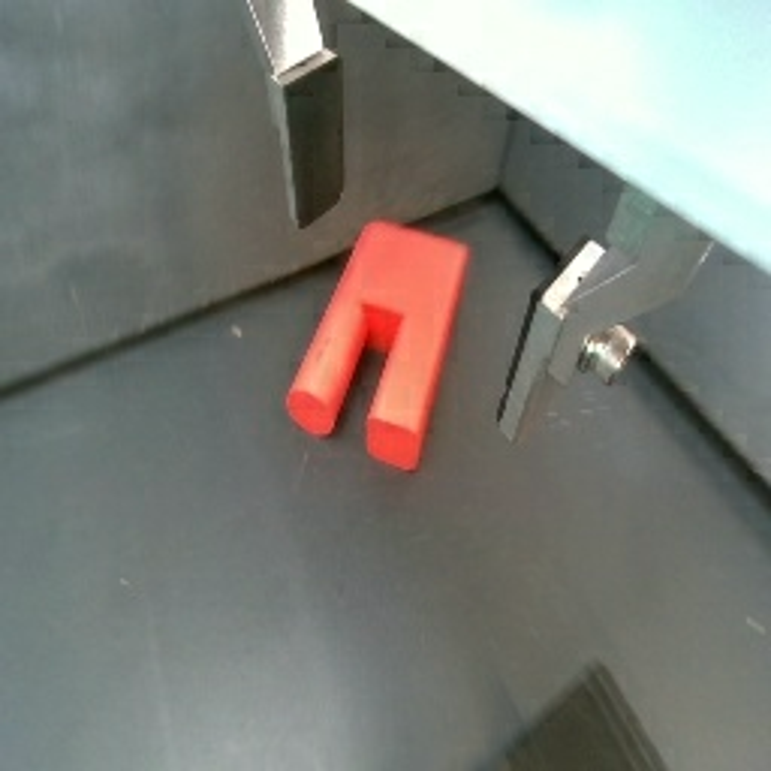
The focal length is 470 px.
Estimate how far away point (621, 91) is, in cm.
6.4
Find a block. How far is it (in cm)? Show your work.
Location: (399, 296)
Endpoints: (322, 323), (440, 358)
Size in pixels = √((440 - 322)² + (358 - 323)²) = 123 px
Real size ≈ 5.8 cm
Depth = focal length · real size / size in pixels = 470 · 5.8 / 123 = 22.2 cm
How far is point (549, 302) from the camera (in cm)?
10.7
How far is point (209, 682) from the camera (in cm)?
17.2
